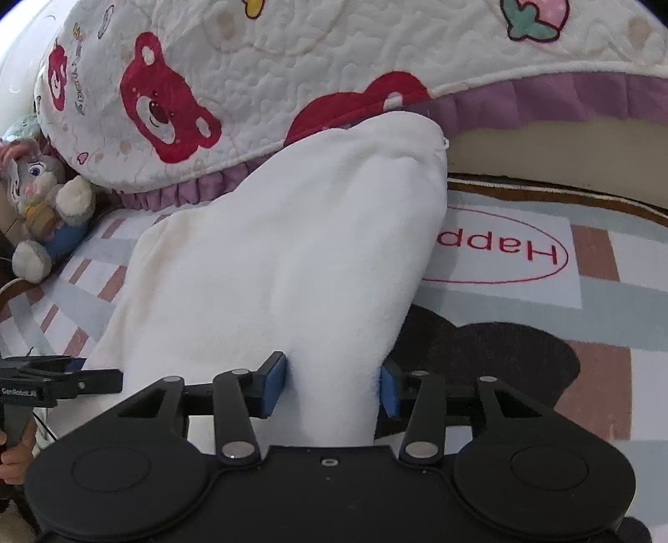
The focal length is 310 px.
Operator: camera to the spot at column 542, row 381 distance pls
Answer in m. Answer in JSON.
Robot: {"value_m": 0.152}
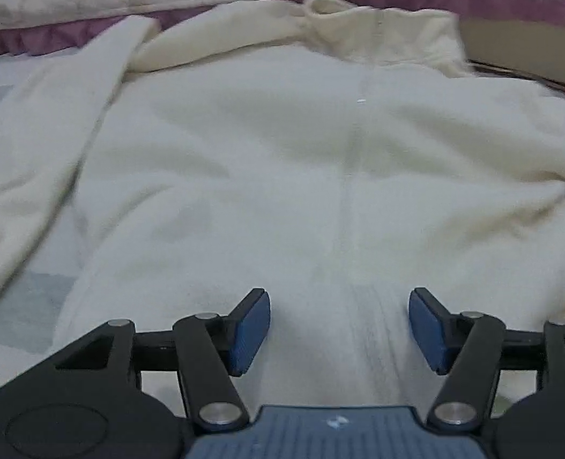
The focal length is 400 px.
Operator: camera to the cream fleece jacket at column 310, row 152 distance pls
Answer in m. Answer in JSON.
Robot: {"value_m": 0.341}
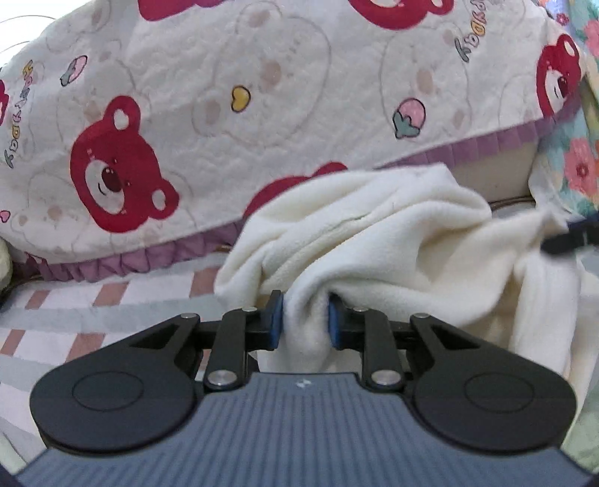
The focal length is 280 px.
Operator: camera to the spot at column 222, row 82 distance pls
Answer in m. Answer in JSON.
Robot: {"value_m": 0.370}
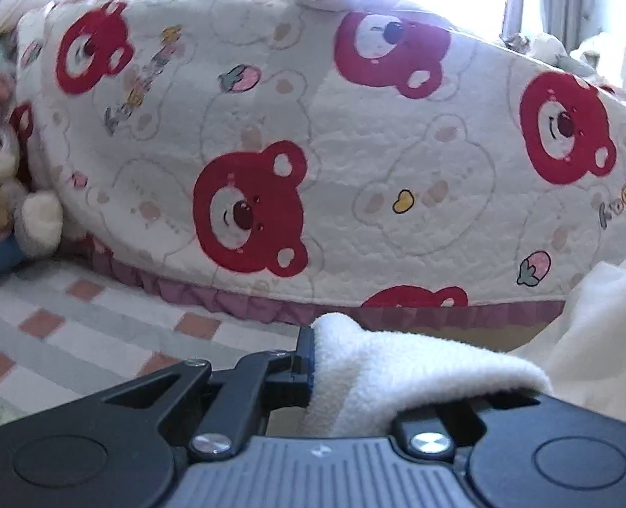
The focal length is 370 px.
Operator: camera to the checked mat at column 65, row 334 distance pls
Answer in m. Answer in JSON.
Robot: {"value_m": 0.471}
